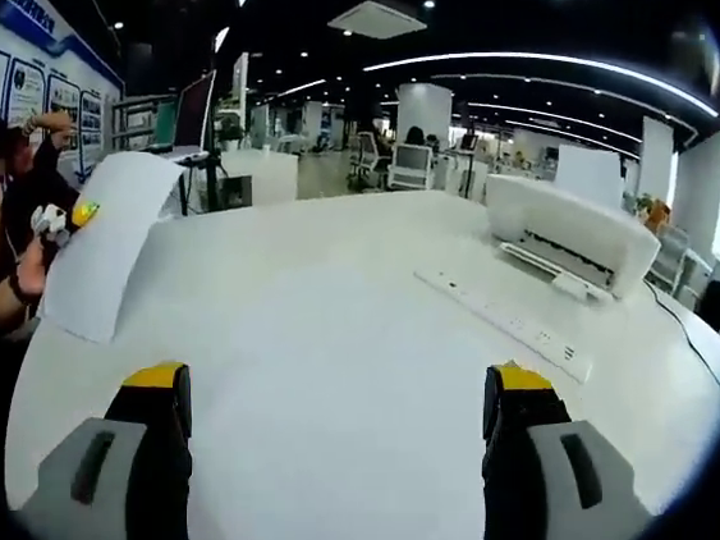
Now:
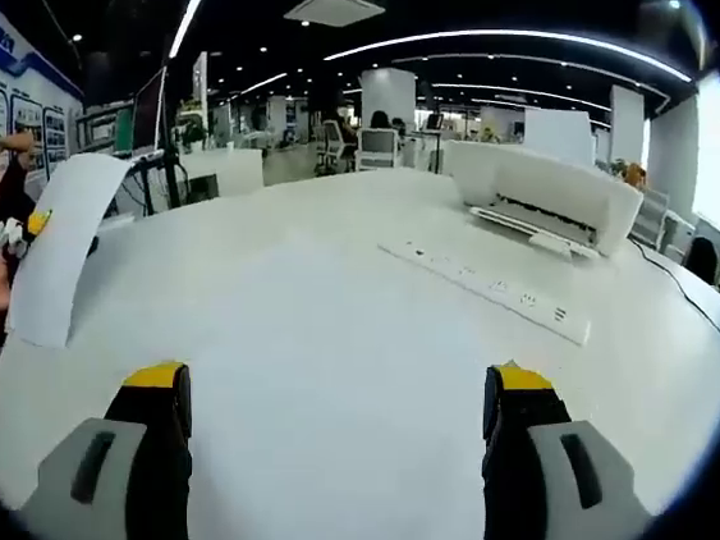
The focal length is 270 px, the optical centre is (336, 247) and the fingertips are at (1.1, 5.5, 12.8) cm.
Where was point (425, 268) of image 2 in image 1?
[452, 298]
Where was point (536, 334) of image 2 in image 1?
[545, 369]
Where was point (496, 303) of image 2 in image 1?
[515, 339]
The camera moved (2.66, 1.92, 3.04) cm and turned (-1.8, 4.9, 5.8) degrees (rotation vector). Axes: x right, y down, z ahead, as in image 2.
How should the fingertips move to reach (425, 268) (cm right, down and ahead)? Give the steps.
In image 1: (452, 298)
Lens distortion: too large to triangulate
Depth by eye ≈ 31.3 cm
Right of the camera ≈ 10.7 cm
Down from the camera ≈ 2.4 cm
From the fingertips = (right, down, depth) - fingertips = (10.7, 2.4, 31.3) - (1.1, 5.5, 12.8) = (9.6, -3.1, 18.5) cm
Between the fingers? no
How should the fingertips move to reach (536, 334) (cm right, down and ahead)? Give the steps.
In image 1: (545, 369)
Lens distortion: too large to triangulate
Depth by eye ≈ 19.3 cm
Right of the camera ≈ 18.8 cm
Down from the camera ≈ 8.2 cm
From the fingertips = (right, down, depth) - fingertips = (18.8, 8.2, 19.3) - (1.1, 5.5, 12.8) = (17.7, 2.7, 6.5) cm
Between the fingers? no
